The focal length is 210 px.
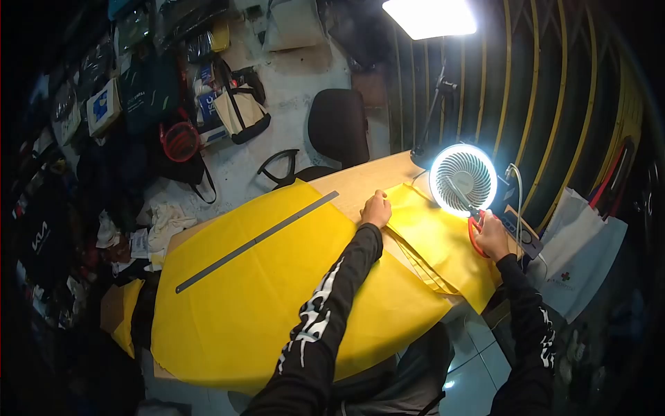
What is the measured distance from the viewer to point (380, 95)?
1118 millimetres

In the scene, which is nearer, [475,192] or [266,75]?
[475,192]

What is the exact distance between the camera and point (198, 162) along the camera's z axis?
1079mm

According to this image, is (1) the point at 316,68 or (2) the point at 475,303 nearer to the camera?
(2) the point at 475,303

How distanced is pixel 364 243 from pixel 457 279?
22.7 centimetres

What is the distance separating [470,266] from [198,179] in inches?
57.24

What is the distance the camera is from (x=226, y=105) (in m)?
0.864

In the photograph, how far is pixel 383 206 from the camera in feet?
1.645

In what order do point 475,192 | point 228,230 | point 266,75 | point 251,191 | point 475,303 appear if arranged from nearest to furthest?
point 475,303, point 475,192, point 228,230, point 266,75, point 251,191

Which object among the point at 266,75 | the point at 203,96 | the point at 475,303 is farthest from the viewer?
the point at 266,75

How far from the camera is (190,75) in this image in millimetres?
740

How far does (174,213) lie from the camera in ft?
4.004

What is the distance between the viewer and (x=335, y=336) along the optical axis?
0.256 m

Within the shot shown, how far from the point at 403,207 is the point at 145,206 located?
66.91 inches

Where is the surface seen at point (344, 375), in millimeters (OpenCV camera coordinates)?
(16, 348, 362)

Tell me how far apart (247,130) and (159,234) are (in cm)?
96.6

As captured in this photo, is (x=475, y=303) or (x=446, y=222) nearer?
(x=475, y=303)

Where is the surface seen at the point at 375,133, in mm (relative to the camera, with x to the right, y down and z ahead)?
(249, -525, 1311)

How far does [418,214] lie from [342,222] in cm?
21.3

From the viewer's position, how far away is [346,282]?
0.336m

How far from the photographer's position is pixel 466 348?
2.608ft

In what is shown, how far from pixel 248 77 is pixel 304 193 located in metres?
0.764

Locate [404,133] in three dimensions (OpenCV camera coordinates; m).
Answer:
(0.420, -0.502, 1.217)
